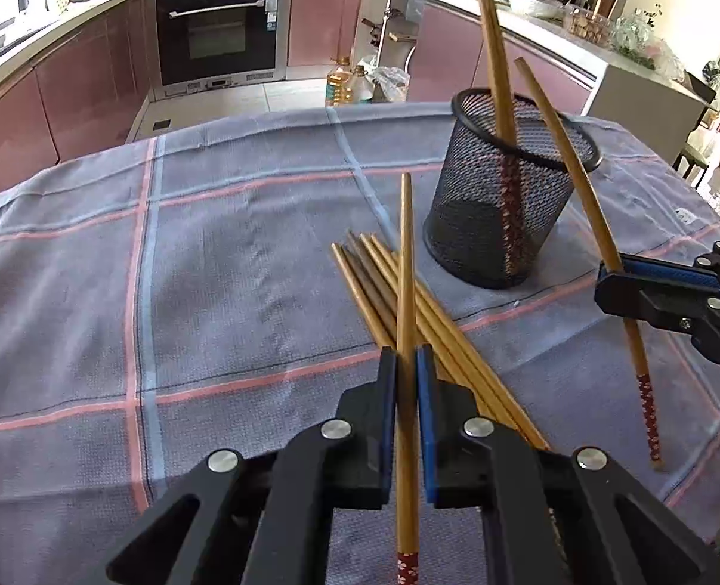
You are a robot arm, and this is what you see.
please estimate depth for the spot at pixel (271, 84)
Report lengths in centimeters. 204.2 centimeters
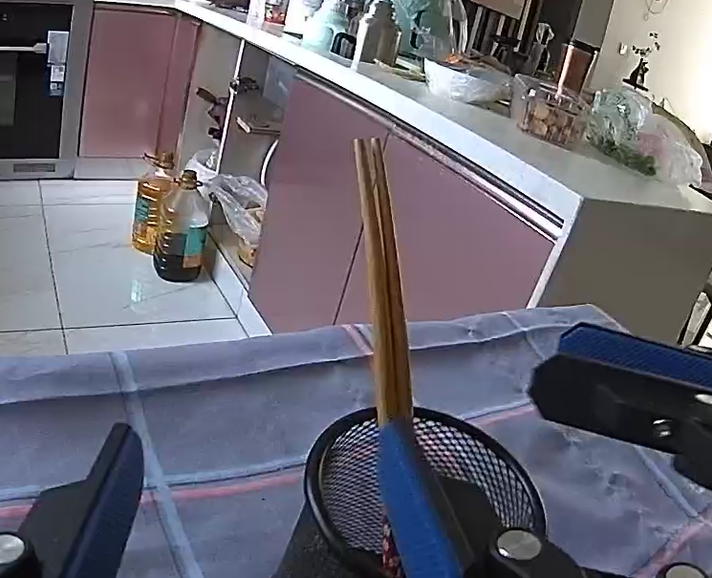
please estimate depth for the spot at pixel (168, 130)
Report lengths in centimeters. 223.6 centimeters
